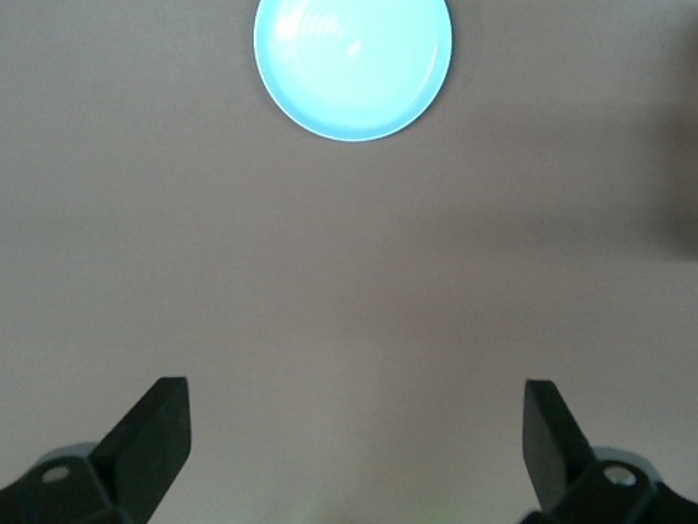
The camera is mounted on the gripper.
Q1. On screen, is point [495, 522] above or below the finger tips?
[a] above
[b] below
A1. [b] below

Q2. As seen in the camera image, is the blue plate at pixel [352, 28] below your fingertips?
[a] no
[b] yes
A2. [a] no

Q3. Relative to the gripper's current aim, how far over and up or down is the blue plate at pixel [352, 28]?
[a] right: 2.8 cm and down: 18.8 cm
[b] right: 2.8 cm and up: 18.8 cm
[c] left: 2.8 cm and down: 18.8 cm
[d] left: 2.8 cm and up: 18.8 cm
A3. [d] left: 2.8 cm and up: 18.8 cm

